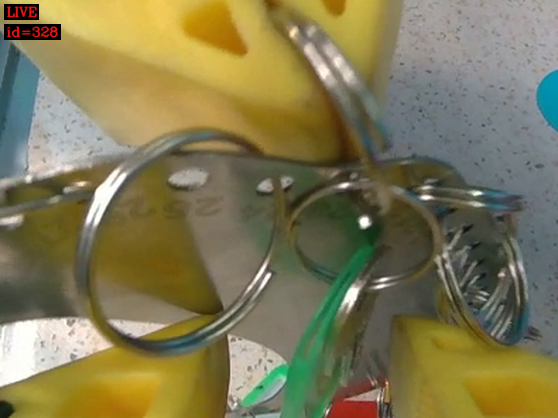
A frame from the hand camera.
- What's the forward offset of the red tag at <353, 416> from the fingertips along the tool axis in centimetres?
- Still 8.0 centimetres.
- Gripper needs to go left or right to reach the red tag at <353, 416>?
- Looks like right.
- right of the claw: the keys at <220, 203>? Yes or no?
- No
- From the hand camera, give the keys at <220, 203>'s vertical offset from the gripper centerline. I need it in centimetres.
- Around 3.6 centimetres up, I think.
